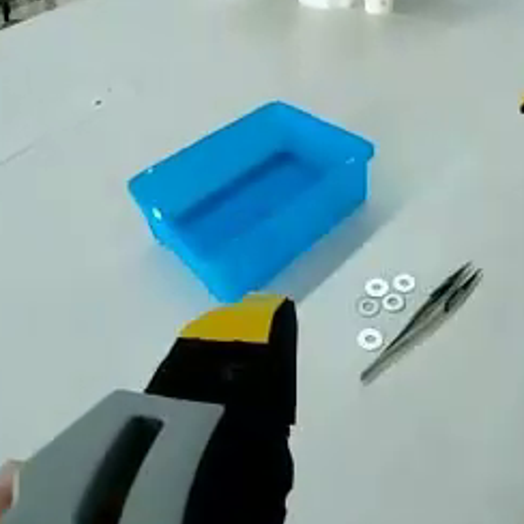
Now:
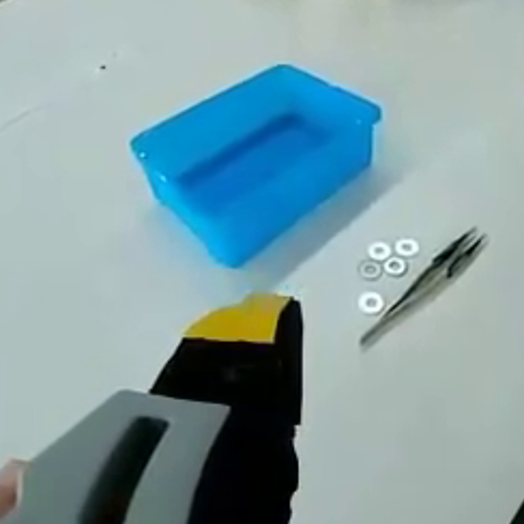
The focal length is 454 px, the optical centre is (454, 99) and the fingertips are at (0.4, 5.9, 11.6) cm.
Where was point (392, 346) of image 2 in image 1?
[392, 380]
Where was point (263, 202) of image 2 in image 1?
[259, 241]
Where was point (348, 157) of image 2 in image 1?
[343, 194]
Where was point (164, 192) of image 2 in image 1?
[162, 232]
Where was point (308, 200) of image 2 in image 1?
[304, 238]
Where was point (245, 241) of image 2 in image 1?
[244, 280]
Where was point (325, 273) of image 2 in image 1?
[323, 310]
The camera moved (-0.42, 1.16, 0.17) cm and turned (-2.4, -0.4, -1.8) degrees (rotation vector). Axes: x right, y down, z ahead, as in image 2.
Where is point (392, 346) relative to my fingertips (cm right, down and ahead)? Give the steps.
Same point in image 1: (392, 380)
Lens distortion: too large to triangulate
Estimated depth: about 23.4 cm
Right of the camera: about -3.6 cm
Down from the camera: about 14.3 cm
From the fingertips = (right, down, depth) - fingertips = (-3.6, 14.3, 23.4) - (0.4, 5.9, 11.6) = (-4.0, 8.4, 11.8) cm
Is that point where the fingertips would close? no
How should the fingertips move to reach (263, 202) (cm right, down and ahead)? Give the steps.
Same point in image 1: (259, 241)
Lens distortion: too large to triangulate
Estimated depth: about 26.5 cm
Right of the camera: about -12.2 cm
Down from the camera: about 6.6 cm
From the fingertips = (right, down, depth) - fingertips = (-12.2, 6.6, 26.5) - (0.4, 5.9, 11.6) = (-12.6, 0.7, 14.9) cm
Is that point where the fingertips would close? no
